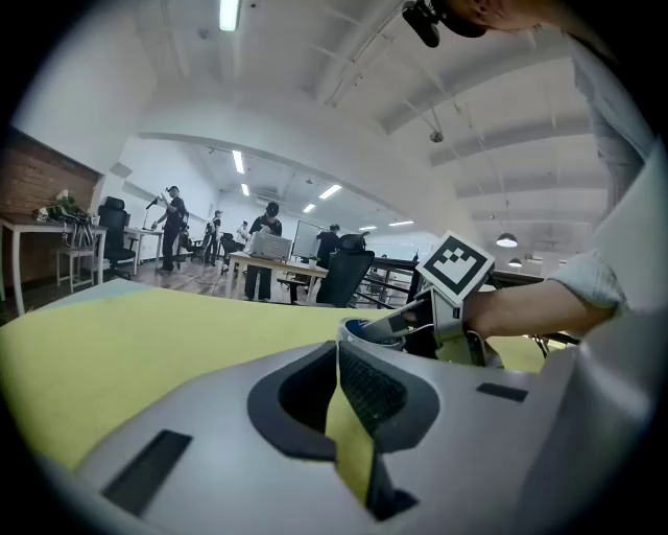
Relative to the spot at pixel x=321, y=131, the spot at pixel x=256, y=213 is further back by 3.38 metres.
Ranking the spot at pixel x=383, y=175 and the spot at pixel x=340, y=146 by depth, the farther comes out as the spot at pixel x=383, y=175.
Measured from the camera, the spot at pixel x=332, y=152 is 2.10 metres away.
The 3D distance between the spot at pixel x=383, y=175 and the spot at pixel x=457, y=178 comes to 2.41 metres.
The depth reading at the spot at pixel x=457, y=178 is 3.11 metres.
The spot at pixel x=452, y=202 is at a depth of 3.65 metres.
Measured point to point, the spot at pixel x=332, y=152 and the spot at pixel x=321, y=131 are 0.39 metres apart.
